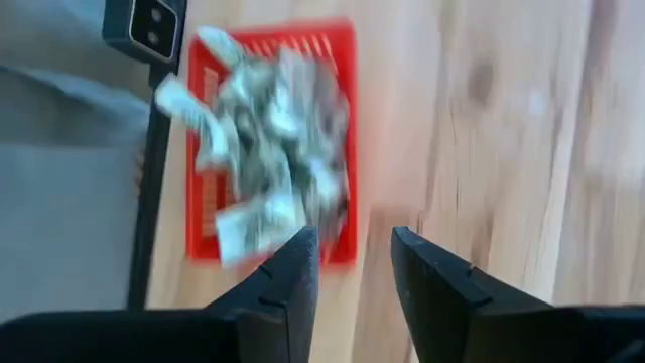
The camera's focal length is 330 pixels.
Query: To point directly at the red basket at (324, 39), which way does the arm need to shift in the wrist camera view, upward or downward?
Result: Up.
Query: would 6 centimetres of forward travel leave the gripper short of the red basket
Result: Yes.
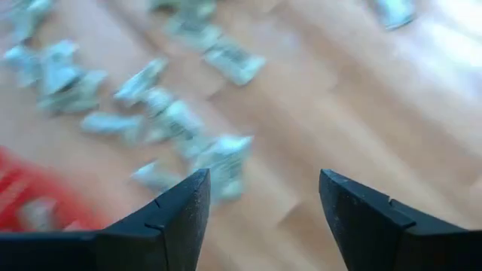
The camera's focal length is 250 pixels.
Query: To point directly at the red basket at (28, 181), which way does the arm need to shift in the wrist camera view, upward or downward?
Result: Down.
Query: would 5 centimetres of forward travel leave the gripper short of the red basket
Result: Yes.
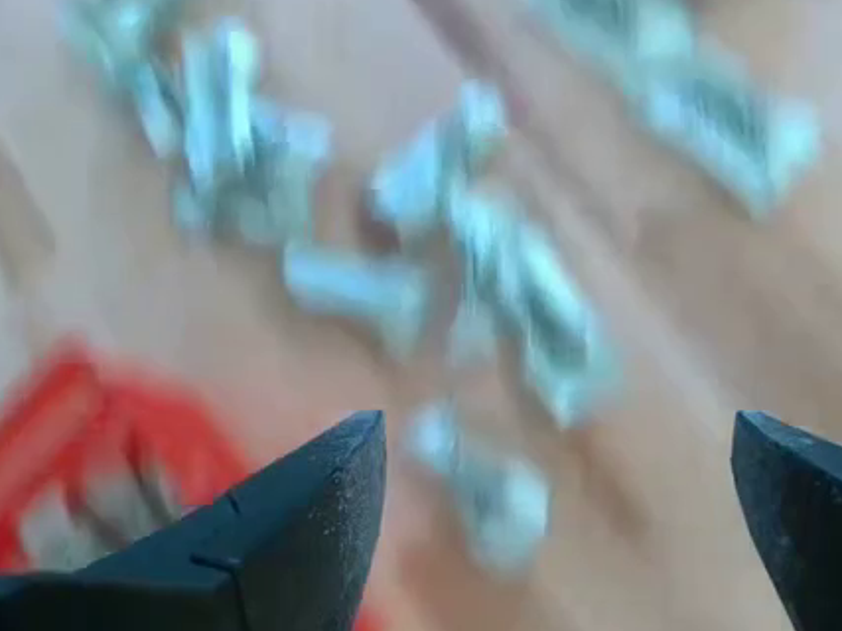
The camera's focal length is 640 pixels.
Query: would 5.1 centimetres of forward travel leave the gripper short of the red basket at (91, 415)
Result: Yes.
